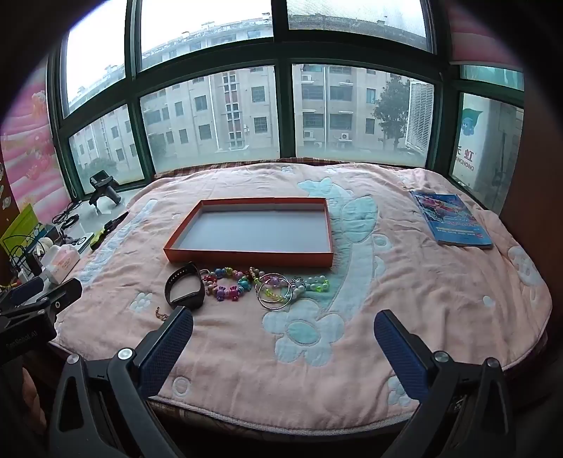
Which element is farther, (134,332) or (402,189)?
(402,189)

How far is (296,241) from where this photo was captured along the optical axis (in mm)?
395

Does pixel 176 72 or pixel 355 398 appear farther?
pixel 176 72

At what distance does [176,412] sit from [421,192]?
2.347 ft

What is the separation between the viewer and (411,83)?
20.87 inches

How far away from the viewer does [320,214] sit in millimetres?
465

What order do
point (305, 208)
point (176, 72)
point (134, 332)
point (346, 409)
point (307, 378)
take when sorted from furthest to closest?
point (176, 72), point (305, 208), point (134, 332), point (307, 378), point (346, 409)

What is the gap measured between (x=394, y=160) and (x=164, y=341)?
911 millimetres

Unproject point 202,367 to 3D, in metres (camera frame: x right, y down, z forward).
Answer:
(-0.093, 0.143, 0.210)

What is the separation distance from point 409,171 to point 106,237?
102.2 centimetres

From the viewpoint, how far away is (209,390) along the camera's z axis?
0.611 ft

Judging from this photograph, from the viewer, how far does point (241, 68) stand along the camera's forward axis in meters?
0.551

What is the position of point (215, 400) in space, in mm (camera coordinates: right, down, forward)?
(-71, 166, 178)

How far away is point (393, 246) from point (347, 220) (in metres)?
0.118

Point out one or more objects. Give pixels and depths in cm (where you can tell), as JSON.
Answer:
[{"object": "colourful bead bracelet", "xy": [228, 283]}, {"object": "green-white bead bracelet", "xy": [313, 283]}, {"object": "black wristband", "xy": [184, 287], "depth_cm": 31.8}, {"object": "blue book", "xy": [452, 218], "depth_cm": 40.8}, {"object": "empty orange tray", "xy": [246, 257], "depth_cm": 33.8}, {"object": "small gold chain", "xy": [160, 315]}]

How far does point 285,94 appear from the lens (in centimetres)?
59.8

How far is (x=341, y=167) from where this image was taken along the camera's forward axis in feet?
2.286

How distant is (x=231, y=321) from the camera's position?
0.267 meters
